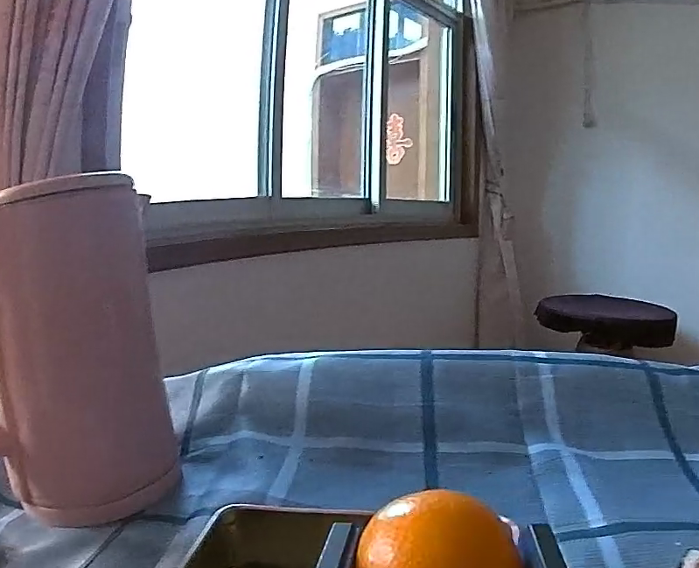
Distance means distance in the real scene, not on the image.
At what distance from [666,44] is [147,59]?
2.277m

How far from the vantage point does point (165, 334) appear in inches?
48.27

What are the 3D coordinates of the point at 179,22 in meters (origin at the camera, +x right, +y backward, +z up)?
(-0.466, -1.270, 0.712)

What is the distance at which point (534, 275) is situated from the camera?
2689 mm

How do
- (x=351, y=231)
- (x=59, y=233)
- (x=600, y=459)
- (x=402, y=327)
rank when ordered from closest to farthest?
(x=59, y=233)
(x=600, y=459)
(x=351, y=231)
(x=402, y=327)

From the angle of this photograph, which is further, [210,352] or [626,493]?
[210,352]

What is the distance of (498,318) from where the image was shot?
2537mm

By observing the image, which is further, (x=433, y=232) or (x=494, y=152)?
(x=494, y=152)

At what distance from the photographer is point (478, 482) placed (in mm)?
351

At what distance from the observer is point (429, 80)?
2.348 meters

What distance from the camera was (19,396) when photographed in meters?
0.304

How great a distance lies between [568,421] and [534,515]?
120 millimetres

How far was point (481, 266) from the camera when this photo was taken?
2559 mm

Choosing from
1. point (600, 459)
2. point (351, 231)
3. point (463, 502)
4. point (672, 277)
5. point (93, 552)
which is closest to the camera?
point (463, 502)

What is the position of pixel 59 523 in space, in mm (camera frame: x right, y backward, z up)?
(-209, -307, -150)

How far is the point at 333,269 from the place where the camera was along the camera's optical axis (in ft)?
5.674

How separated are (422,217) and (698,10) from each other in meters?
1.767

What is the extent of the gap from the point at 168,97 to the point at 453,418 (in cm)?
119.8

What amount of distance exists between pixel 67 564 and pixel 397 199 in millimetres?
1963

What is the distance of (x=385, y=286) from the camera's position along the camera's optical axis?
1963mm

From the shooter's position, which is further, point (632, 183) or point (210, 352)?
point (632, 183)

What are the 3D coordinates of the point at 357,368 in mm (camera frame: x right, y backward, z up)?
(7, -464, -73)

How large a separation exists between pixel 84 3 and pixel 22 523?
3.057ft
